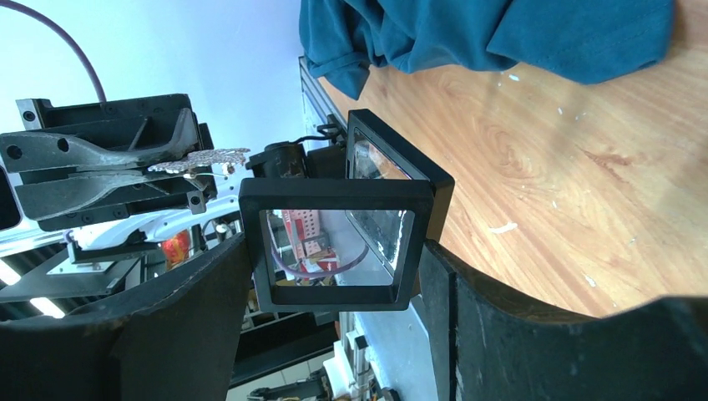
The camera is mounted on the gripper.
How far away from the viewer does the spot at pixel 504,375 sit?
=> 6.1 cm.
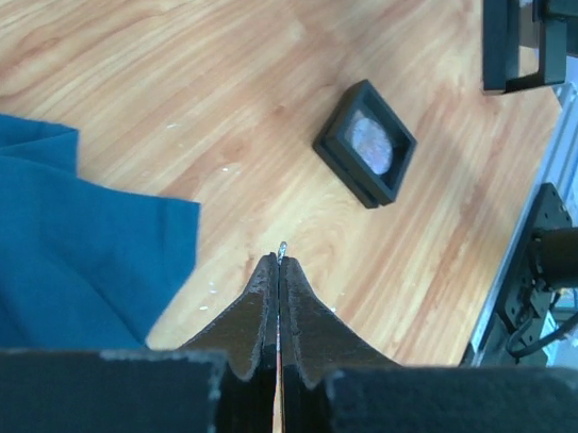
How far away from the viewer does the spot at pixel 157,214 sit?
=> 24.4 cm.
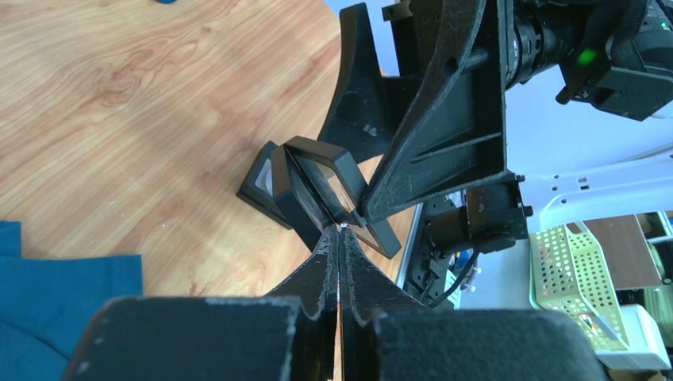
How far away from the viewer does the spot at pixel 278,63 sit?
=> 44.9 cm.
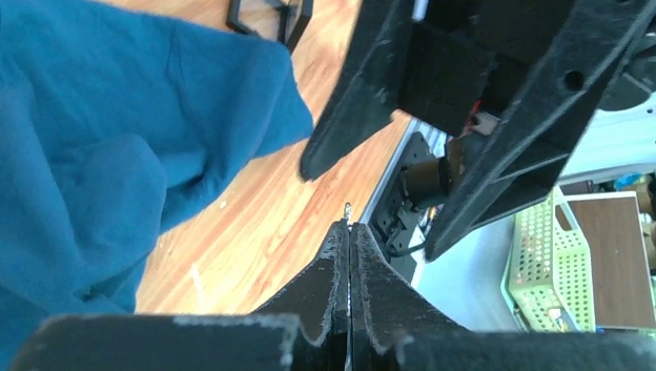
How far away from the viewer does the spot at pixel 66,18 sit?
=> 30.5 cm.
